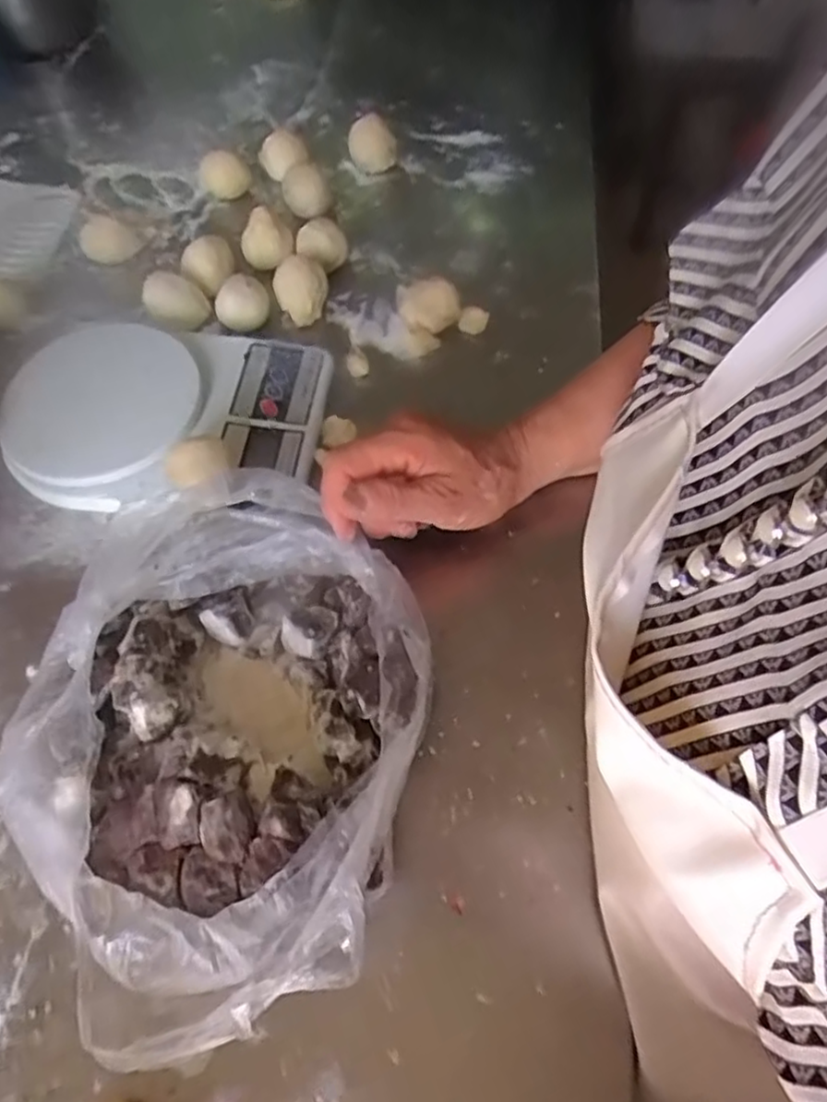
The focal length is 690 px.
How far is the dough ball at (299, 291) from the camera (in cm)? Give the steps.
Edges: (299, 255), (299, 328)
Real span ≈ 5.7 cm
Span in the image = 328 - 255 = 73 px
Depth = focal length × real span / span in the image = 690 × 5.7 / 73 = 53.9 cm
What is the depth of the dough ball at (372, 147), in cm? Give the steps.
Edges: (372, 112), (372, 175)
Real span ≈ 5.6 cm
Span in the image = 175 - 112 = 63 px
Depth = focal length × real span / span in the image = 690 × 5.6 / 63 = 61.3 cm
